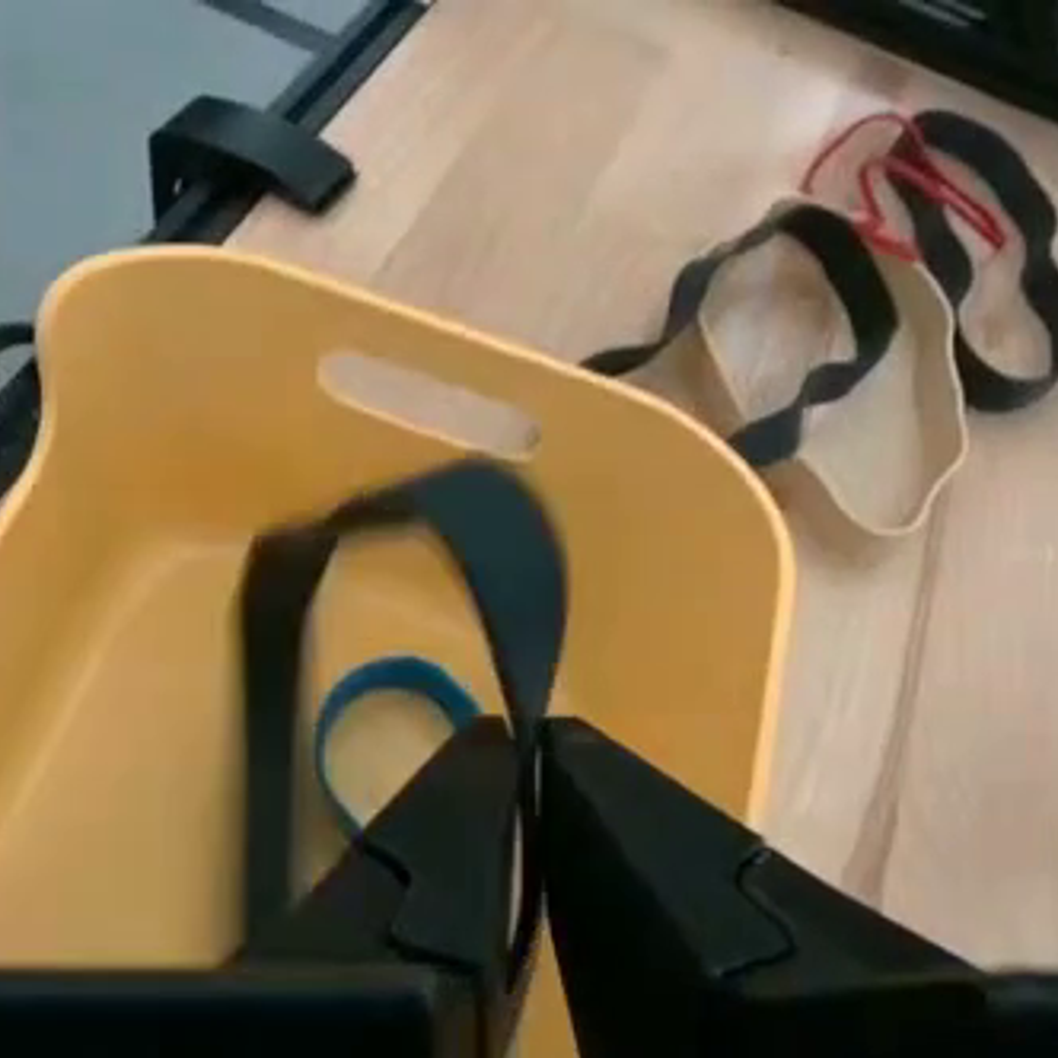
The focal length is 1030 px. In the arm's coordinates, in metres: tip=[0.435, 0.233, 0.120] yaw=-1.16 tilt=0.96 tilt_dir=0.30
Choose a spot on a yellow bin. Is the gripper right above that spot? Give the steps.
Yellow bin: pixel (14, 839)
Where the gripper would land: (381, 998)
Offset right in the picture ≈ -0.074 m
Offset up in the picture ≈ 0.025 m
Picture right, in the arm's axes = (cos(yaw), sin(yaw)) = (cos(-1.16), sin(-1.16)) = (0.399, -0.917)
Picture up, in the arm's axes = (-sin(yaw), cos(yaw)) = (0.917, 0.399)
Move = offset right · picture right + offset up · picture up = -0.074 · (0.399, -0.917) + 0.025 · (0.917, 0.399) = (-0.007, 0.078) m
New position = tip + move = (0.435, 0.233) + (-0.007, 0.078) = (0.428, 0.311) m
Length of the move = √((-0.007)² + 0.078²) = 0.078 m
Lined up (within 0.02 m)? 0.078 ≥ 0.02, so no
